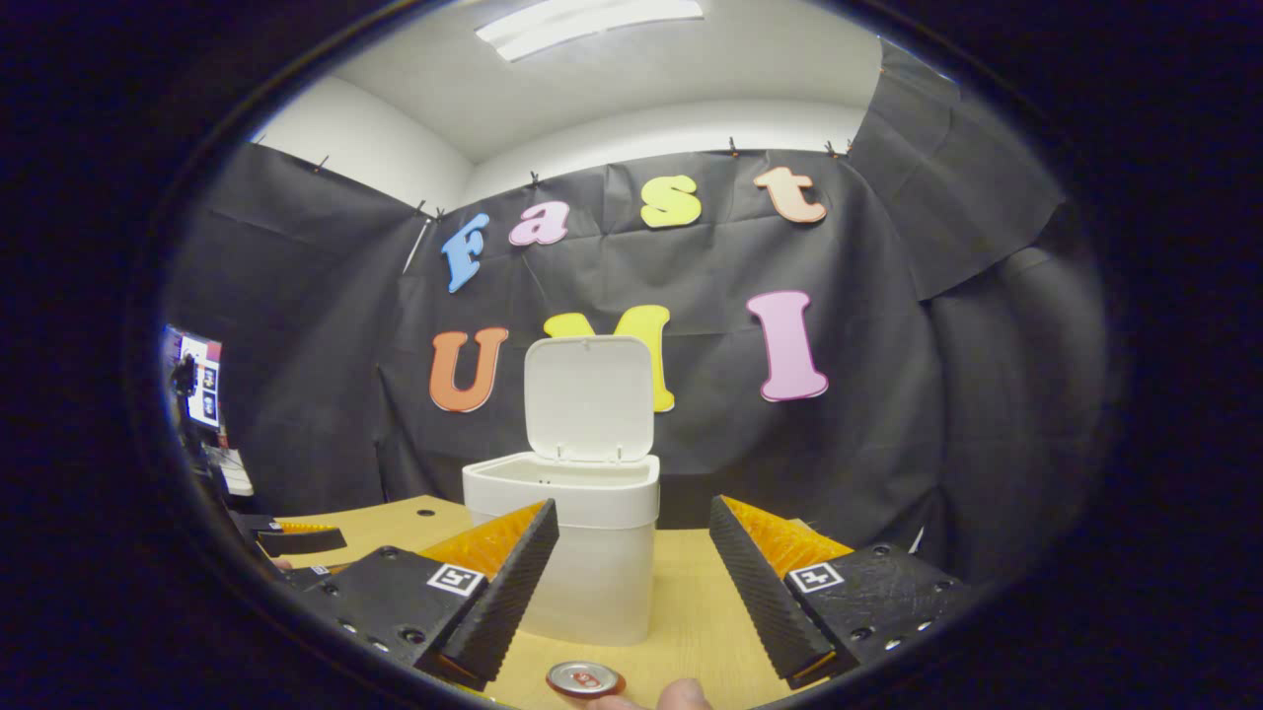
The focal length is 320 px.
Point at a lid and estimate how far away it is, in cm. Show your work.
Pixel: (589, 371)
Endpoints: (525, 398), (652, 398)
Size in the image = 652 − 525 = 127 px
Actual size ≈ 18.9 cm
Distance from the camera = focal length × actual size / size in the image = 320 × 18.9 / 127 = 47.6 cm
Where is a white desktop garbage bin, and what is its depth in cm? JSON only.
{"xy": [589, 466], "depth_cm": 42.6}
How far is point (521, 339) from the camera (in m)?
0.872
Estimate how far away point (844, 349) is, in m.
0.631
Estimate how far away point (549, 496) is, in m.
0.251
